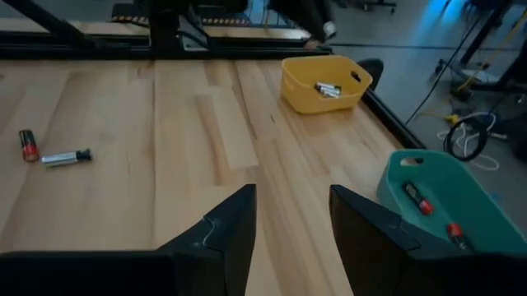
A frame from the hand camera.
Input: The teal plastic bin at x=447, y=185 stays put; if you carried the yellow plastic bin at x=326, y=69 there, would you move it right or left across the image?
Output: Right.
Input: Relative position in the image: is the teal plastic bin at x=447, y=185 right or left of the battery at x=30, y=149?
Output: Right.
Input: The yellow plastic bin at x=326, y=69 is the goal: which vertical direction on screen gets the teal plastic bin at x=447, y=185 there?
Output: Up.
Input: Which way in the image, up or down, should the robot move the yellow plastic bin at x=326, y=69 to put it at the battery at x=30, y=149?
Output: Down.
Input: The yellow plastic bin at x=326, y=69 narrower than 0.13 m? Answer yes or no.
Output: No.
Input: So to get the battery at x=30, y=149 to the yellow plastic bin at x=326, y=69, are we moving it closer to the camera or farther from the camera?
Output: Farther.
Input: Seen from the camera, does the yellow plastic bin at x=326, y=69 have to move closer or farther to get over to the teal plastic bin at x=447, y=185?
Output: Closer.
